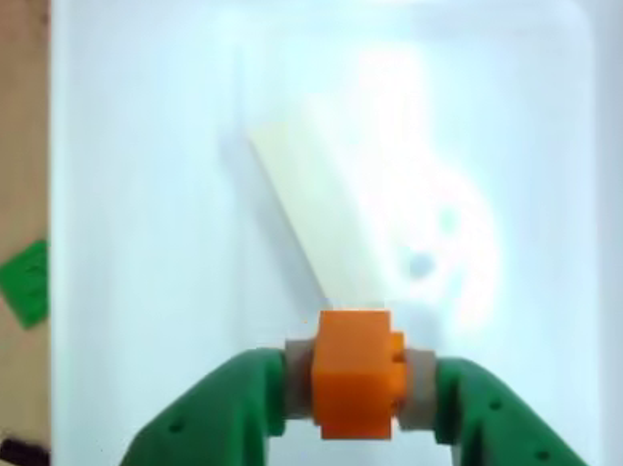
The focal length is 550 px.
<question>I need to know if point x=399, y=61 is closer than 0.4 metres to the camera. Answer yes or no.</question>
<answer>Yes</answer>
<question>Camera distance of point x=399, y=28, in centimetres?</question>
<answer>Somewhere near 22.4 centimetres.</answer>
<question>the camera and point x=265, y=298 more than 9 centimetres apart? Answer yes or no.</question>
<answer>Yes</answer>
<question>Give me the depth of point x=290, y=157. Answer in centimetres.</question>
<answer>It's roughly 22.3 centimetres from the lens.</answer>
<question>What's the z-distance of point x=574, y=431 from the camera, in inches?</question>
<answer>Estimated at 8.7 inches.</answer>
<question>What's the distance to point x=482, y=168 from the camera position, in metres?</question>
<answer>It's 0.223 metres away.</answer>
